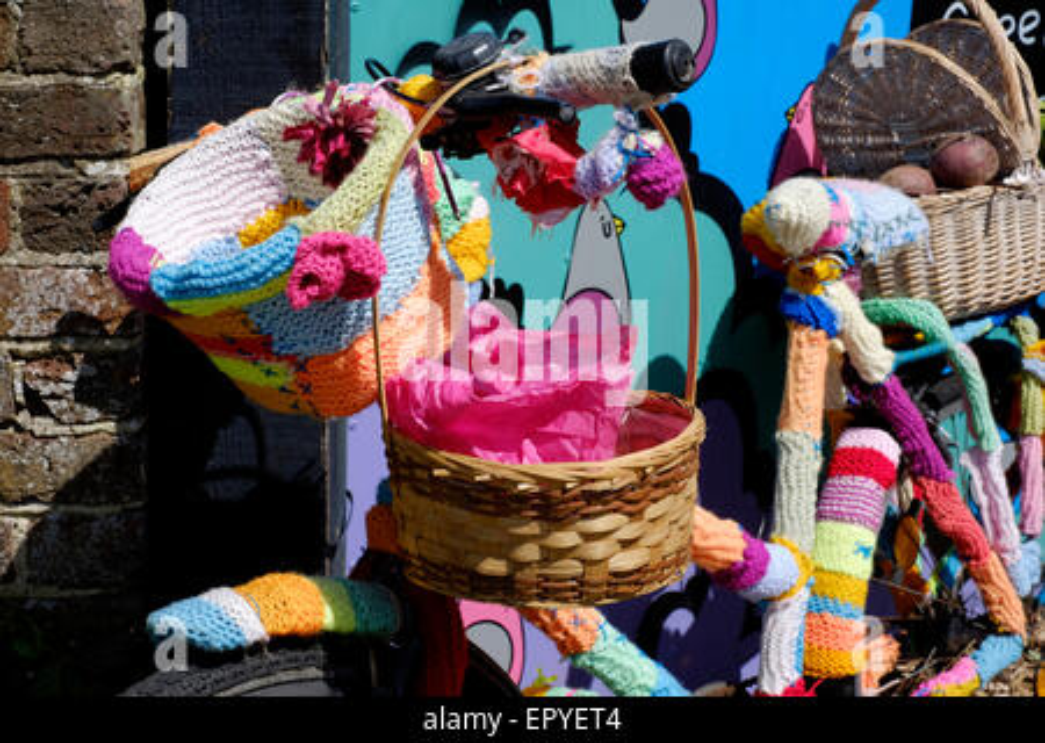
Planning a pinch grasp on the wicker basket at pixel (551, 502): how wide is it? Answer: In reality, the wicker basket at pixel (551, 502) is 0.8 feet wide.
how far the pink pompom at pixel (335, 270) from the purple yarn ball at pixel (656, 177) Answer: Measured point to point, the pink pompom at pixel (335, 270) and the purple yarn ball at pixel (656, 177) are 0.9 feet apart.
